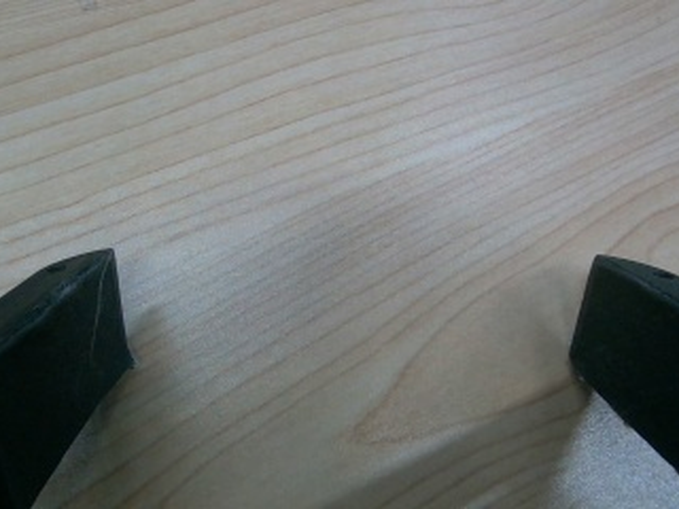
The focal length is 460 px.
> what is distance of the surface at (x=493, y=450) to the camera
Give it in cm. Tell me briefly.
9.5 cm, roughly.
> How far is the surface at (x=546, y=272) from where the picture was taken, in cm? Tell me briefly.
11.1 cm, roughly.
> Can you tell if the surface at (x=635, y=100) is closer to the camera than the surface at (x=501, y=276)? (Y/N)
N
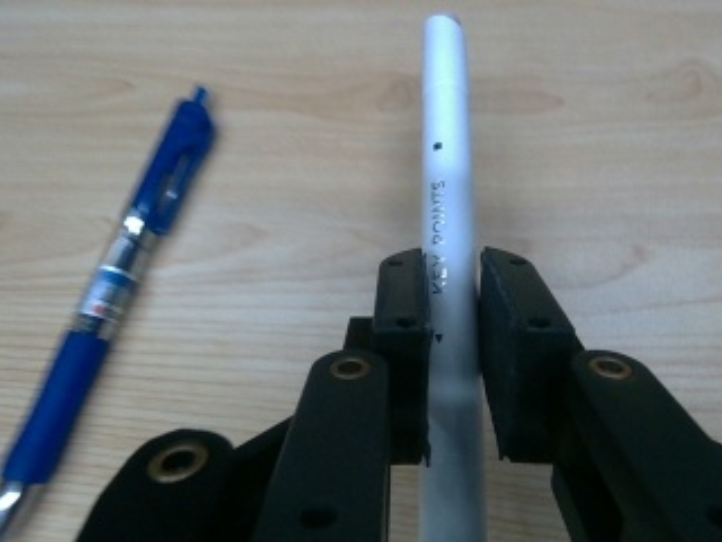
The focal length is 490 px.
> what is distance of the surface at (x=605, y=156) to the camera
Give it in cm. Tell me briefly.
15.3 cm, roughly.
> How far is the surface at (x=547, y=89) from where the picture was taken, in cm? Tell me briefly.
16.8 cm, roughly.
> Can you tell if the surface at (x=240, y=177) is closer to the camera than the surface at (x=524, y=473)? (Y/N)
N
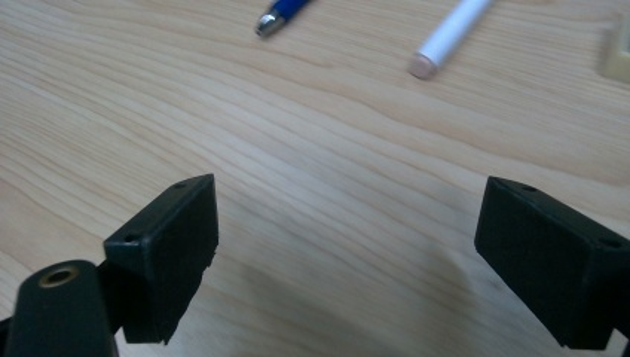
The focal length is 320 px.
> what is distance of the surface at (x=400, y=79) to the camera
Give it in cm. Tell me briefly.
15.3 cm, roughly.
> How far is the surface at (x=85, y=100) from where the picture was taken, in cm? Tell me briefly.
15.9 cm, roughly.
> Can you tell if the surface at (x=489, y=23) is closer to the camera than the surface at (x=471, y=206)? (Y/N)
N
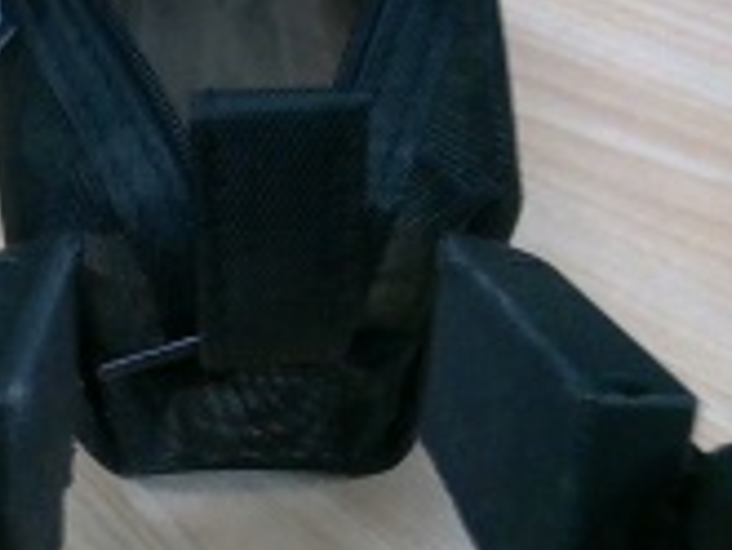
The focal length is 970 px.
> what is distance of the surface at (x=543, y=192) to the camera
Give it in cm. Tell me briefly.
22.2 cm, roughly.
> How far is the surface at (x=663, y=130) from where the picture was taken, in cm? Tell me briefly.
24.2 cm, roughly.
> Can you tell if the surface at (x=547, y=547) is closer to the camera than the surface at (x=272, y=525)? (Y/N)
Y
